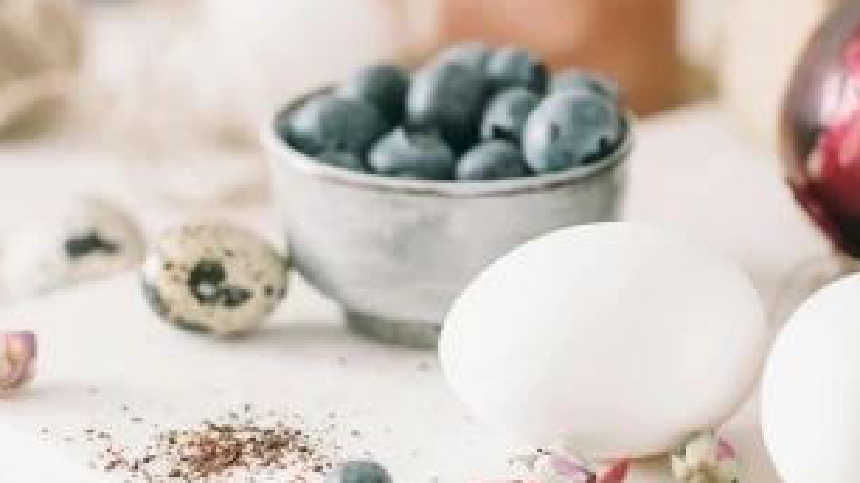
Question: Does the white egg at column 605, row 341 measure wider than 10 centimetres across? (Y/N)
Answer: N

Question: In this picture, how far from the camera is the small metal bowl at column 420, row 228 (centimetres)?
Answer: approximately 69.7 centimetres

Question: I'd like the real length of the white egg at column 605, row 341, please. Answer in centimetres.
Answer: approximately 6.1 centimetres

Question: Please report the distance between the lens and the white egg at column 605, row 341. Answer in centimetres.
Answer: approximately 63.7 centimetres

